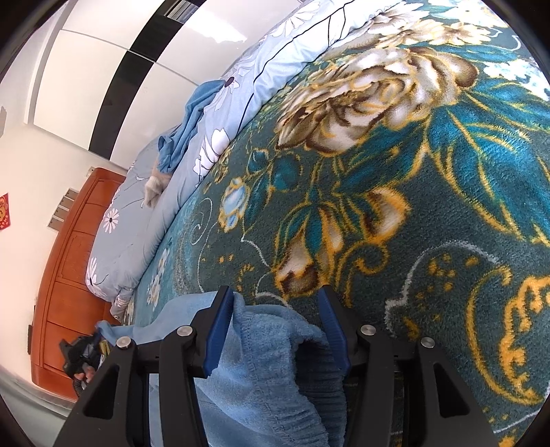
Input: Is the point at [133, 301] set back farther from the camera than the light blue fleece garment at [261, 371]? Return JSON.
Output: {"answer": true}
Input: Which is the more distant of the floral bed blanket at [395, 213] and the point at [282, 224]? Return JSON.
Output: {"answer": "point at [282, 224]"}
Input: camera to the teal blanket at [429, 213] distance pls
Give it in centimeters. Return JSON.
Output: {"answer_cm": 8.5}
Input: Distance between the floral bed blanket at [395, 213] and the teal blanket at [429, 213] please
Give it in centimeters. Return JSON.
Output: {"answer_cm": 2.0}
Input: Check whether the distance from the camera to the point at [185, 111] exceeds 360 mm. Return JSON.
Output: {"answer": true}
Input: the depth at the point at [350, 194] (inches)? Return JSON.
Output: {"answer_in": 5.0}
